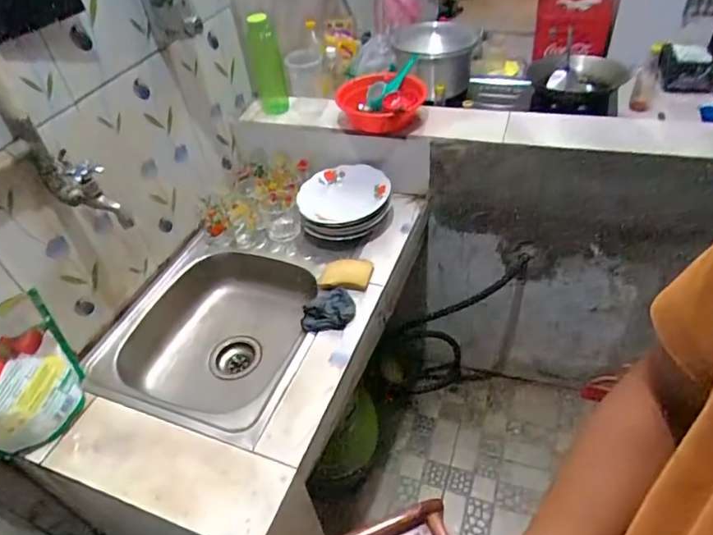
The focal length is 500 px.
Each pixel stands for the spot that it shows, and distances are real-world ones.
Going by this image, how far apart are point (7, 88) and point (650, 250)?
1.273m

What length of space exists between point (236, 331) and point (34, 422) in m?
0.405

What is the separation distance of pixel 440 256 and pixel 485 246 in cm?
11.8

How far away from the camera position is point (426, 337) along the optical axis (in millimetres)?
1472

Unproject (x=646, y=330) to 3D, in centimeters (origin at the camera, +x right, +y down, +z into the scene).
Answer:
(74.9, 16.2, 130.0)

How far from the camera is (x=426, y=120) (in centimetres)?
112.5

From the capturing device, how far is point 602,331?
4.503ft

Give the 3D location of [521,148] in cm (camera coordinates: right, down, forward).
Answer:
(34.9, -25.2, 106.9)

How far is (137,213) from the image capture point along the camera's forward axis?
1010 millimetres

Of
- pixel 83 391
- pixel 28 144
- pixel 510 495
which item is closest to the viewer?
pixel 28 144

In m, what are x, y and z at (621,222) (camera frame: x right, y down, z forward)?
(0.605, -0.102, 1.150)

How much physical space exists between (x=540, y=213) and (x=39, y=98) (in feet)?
3.346

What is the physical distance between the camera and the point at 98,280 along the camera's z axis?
93.8 cm

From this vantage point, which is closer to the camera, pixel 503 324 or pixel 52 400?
pixel 52 400

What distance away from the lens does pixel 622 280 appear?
1220 mm

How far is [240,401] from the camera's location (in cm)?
105.3

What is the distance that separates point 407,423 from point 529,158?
84.5 centimetres

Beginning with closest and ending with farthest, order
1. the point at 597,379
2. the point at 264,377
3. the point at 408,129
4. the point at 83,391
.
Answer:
the point at 83,391
the point at 264,377
the point at 408,129
the point at 597,379

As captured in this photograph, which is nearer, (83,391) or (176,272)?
(83,391)

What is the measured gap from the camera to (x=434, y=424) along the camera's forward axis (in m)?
1.504

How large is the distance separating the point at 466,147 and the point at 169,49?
62.0cm

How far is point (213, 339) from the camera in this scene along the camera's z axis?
107.6 centimetres

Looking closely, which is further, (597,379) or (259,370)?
(597,379)
